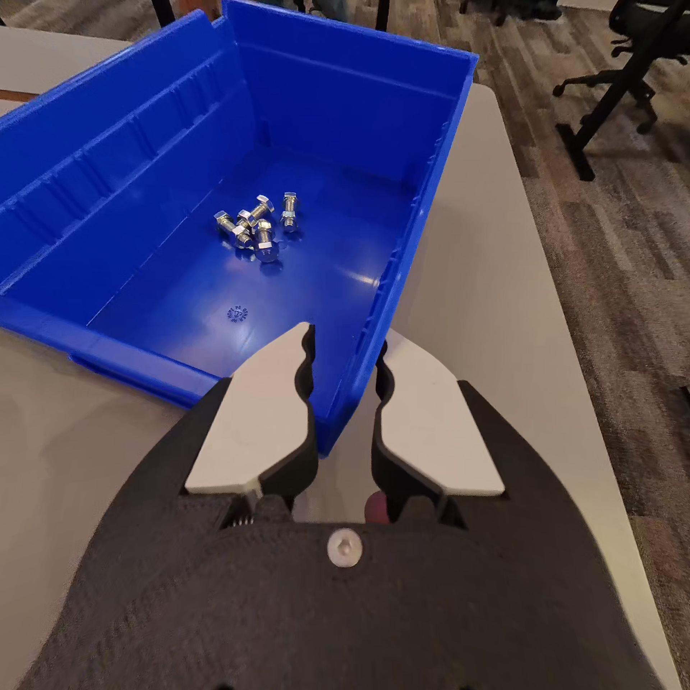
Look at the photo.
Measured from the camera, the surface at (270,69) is 0.26 m away.
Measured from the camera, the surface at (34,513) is 0.16 m away.
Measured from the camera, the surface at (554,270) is 1.31 m away.
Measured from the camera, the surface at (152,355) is 0.13 m away.
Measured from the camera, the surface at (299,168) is 0.30 m away.
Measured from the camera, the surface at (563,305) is 1.23 m away.
